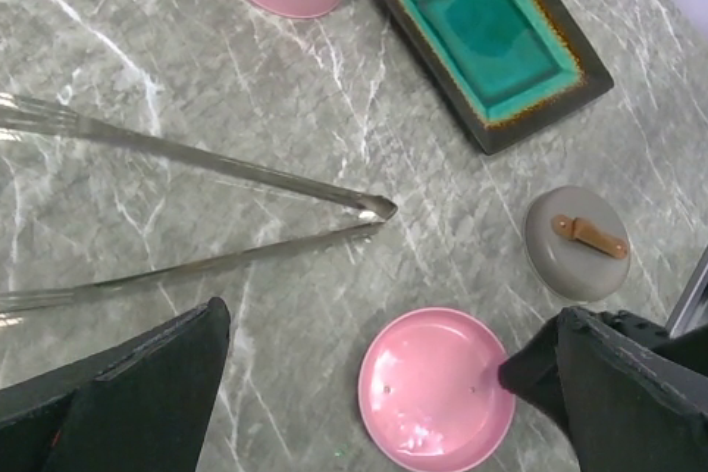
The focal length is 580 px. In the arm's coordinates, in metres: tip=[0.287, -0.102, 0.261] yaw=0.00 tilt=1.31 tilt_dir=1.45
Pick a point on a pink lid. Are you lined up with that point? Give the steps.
Pink lid: pixel (436, 409)
Going straight down, the gripper lands at: (242, 418)
Gap right in the picture: about 0.133 m
Gap up in the picture: about 0.013 m
Picture right, in the arm's axes = (cos(yaw), sin(yaw)) = (cos(0.00), sin(0.00)) = (1.000, 0.000)
Picture up, in the arm's axes = (-sin(yaw), cos(yaw)) = (0.000, 1.000)
Move = gap right * picture right + gap up * picture up = 0.133 * (1.000, 0.000) + 0.013 * (0.000, 1.000) = (0.133, 0.013) m
New position = tip + move = (0.287, -0.102) + (0.133, 0.013) = (0.420, -0.089) m
Distance to move = sqrt(0.133^2 + 0.013^2) = 0.134 m
Lined up (within 0.02 m)? 0.134 >= 0.02, so no
